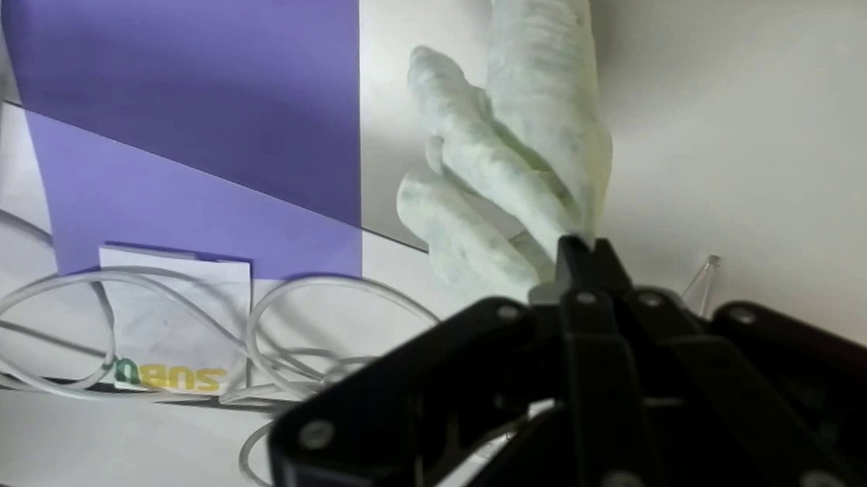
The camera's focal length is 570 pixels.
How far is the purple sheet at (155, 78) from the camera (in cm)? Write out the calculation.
Real span ≈ 25.6 cm
Edge pixels: (17, 78), (357, 78)
Span in the image = 357 − 17 = 340 px
Distance from the camera = focal length × real span ÷ span in the image = 570 × 25.6 ÷ 340 = 42.9 cm
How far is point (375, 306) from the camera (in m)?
0.534
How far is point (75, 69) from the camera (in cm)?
43.0
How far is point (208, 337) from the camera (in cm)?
52.5
